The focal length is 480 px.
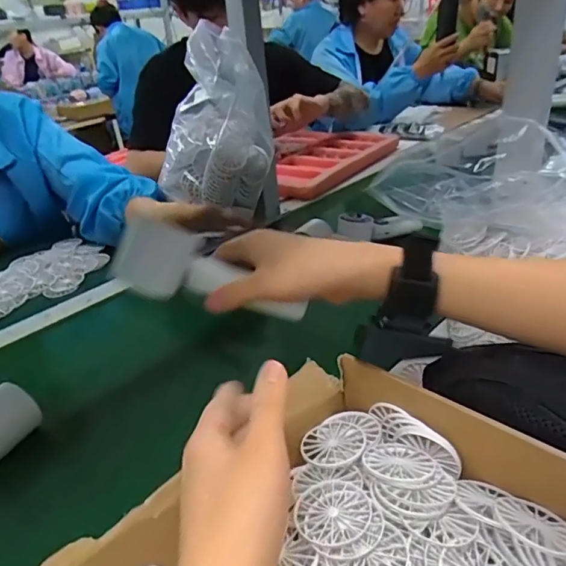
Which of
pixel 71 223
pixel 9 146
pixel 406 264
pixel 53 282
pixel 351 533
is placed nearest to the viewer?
pixel 351 533

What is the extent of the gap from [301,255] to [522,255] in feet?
0.951

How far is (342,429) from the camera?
1.275ft

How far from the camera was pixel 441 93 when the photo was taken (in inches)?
64.56

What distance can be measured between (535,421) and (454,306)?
9.4 centimetres

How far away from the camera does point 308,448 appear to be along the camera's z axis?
0.376m

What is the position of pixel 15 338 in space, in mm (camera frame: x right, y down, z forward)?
(-350, 72, 629)

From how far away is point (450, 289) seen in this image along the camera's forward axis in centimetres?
33.8

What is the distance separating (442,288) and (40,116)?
2.603 feet

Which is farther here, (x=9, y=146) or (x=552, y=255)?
(x=9, y=146)

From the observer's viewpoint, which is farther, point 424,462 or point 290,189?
point 290,189

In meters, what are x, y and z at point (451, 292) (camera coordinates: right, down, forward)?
(0.119, 0.007, 0.338)

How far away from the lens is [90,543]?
0.273 meters

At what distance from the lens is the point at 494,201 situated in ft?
1.740

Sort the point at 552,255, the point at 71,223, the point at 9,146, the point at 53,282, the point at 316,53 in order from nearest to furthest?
1. the point at 552,255
2. the point at 53,282
3. the point at 9,146
4. the point at 71,223
5. the point at 316,53

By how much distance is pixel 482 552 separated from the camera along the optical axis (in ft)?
0.999

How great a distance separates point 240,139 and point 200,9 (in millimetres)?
423

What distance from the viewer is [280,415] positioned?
24.6 centimetres

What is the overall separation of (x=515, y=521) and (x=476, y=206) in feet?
1.154

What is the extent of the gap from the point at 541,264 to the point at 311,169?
80.4 cm

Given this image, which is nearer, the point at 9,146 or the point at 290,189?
the point at 9,146

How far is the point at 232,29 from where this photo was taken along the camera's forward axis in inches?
29.11

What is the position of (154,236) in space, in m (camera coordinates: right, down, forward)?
(-0.105, -0.038, 0.391)
